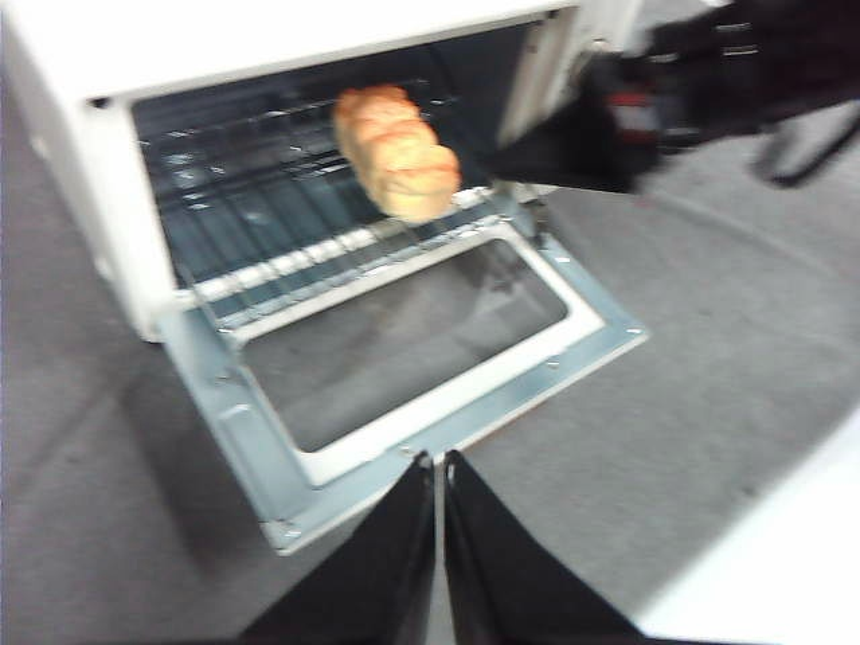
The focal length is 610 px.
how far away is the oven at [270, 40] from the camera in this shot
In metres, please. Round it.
0.28 m
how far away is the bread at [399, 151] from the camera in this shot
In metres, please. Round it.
0.40 m
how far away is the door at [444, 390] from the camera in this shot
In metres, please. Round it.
0.38 m
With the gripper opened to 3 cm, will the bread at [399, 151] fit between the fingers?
no
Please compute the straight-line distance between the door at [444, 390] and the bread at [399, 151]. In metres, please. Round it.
0.16 m
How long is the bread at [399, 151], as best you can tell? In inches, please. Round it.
5 in
